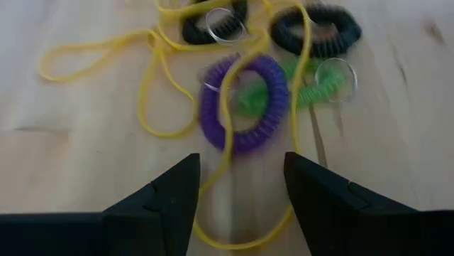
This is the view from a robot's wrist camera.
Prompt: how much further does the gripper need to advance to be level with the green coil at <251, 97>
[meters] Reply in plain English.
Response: The fingertips would draw level with the green coil at <251, 97> after a forward move of 0.024 m.

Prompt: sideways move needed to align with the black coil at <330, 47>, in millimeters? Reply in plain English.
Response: Taken left-right from the claw, the black coil at <330, 47> is located 45 mm to the right.

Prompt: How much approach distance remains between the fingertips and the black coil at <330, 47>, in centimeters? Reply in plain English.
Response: Measured along the approach axis, the fingertips are short of the black coil at <330, 47> by 3.5 cm.

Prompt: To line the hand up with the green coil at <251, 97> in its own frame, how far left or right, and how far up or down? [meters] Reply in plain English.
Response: In the gripper frame, pointing the fingers straight at the green coil at <251, 97> calls for a shift of 0.003 m to the right and 0.028 m up.

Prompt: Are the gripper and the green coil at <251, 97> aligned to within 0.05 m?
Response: Yes.

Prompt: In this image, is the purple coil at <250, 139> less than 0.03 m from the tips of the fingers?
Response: Yes.

